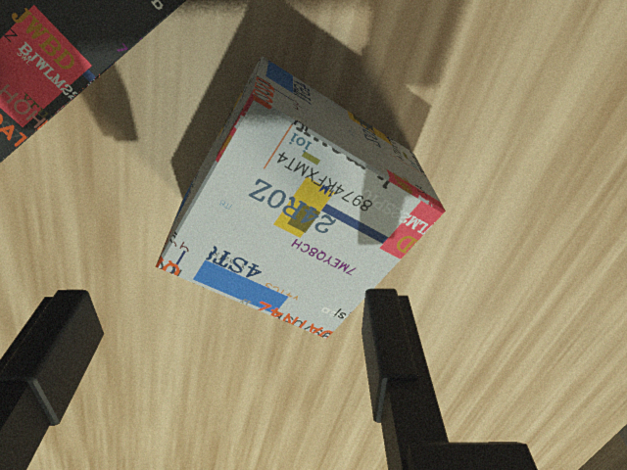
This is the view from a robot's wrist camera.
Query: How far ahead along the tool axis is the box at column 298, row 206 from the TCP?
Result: 1 in.
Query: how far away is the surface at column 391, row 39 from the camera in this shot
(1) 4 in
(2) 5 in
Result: (2)
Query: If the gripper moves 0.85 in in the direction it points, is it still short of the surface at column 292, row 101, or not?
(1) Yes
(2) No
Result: (1)
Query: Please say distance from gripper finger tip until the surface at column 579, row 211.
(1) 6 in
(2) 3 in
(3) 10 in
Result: (1)
